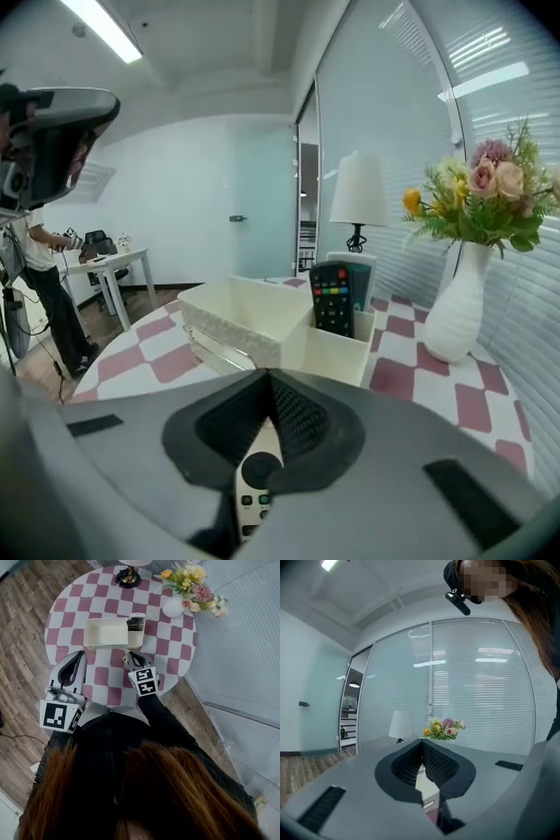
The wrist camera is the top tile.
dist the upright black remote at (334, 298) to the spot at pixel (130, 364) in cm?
33.3cm
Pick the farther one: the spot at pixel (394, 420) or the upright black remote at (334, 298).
the upright black remote at (334, 298)
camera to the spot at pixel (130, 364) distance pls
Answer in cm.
19.7cm
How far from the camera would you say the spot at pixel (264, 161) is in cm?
193.0cm
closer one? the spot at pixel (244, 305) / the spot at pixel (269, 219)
the spot at pixel (244, 305)
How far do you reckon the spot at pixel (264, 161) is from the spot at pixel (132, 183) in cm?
196.9cm
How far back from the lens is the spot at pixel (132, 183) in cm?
173.7cm
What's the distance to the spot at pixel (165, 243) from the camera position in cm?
209.5cm
